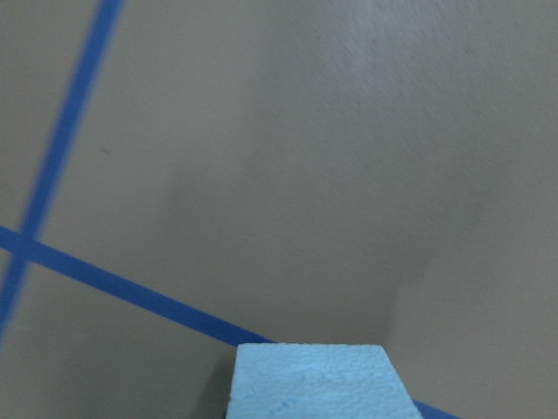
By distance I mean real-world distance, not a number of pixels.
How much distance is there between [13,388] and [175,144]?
0.479 feet

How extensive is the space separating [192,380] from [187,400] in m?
0.01

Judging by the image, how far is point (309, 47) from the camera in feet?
0.61

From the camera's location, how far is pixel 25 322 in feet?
0.64

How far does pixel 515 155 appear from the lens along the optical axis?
19.0 cm

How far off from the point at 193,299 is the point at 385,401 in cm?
10.3

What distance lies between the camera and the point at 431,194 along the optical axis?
19.1 centimetres

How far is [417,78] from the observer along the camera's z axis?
7.34 inches

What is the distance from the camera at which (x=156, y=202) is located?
0.19m

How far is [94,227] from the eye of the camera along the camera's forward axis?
0.629 ft

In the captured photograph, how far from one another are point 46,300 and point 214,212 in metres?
0.09

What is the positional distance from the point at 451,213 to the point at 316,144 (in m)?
0.07

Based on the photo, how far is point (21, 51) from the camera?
0.605ft

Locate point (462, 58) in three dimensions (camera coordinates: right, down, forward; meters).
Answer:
(0.085, -0.069, 0.186)

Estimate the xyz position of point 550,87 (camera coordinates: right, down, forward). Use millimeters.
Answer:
(127, -56, 187)

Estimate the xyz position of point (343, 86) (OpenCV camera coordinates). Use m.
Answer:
(0.030, -0.056, 0.187)

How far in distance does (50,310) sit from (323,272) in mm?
134

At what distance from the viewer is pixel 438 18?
184 mm
